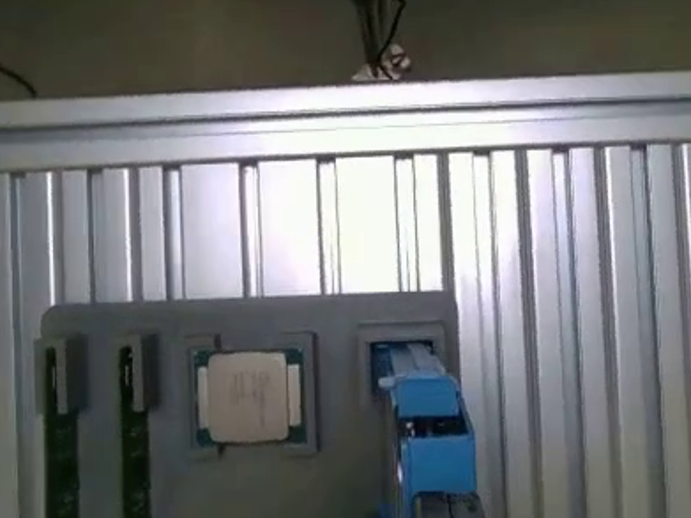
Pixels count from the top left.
* **the disk @ (428, 434) distance from lens:** 18.9 cm
* **the surface at (476, 32) depth estimate:** 115.8 cm
* **Euclidean the disk @ (428, 434)–the surface at (16, 294):** 25.7 cm
* **closest between the surface at (463, 46) and the surface at (642, 225):** the surface at (642, 225)
* **measured depth of the surface at (16, 294):** 36.2 cm
